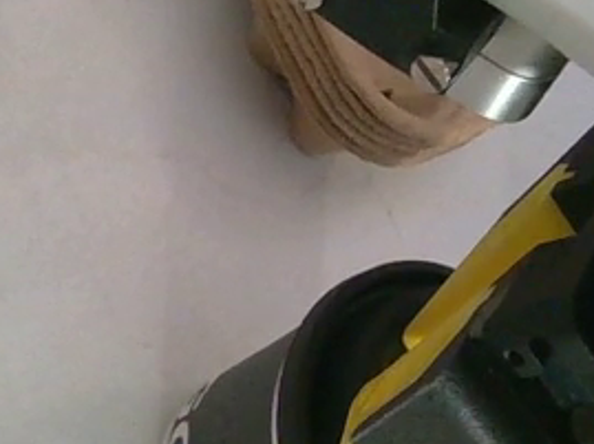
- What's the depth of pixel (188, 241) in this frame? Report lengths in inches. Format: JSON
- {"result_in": 12.7}
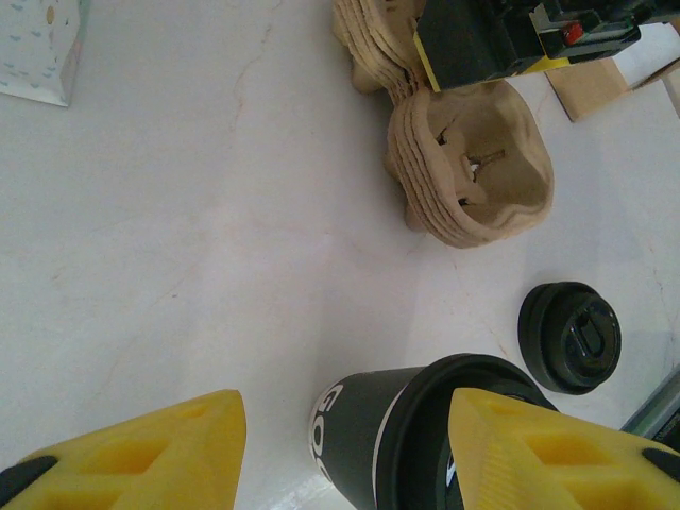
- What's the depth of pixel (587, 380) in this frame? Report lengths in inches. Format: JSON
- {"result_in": 12.4}
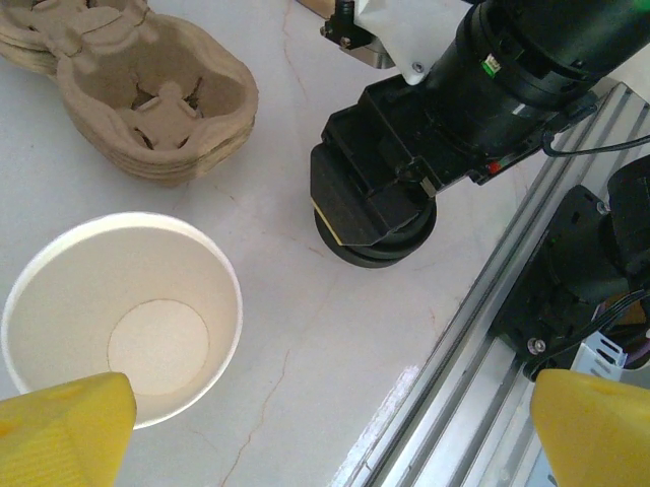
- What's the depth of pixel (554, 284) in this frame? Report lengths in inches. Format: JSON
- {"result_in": 13.3}
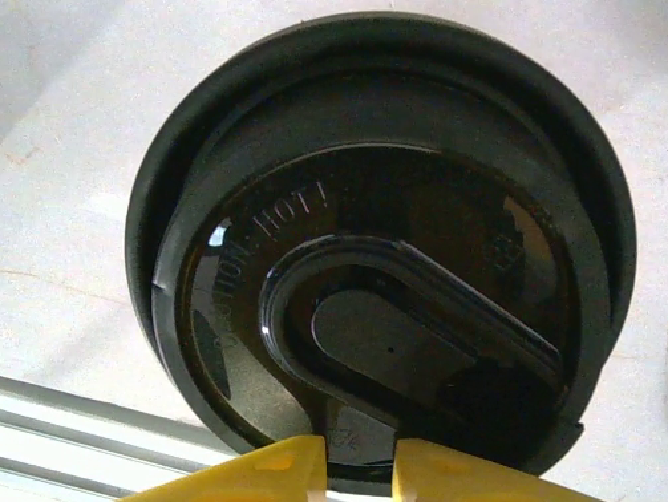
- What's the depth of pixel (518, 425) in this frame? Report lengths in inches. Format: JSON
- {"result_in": 3.2}
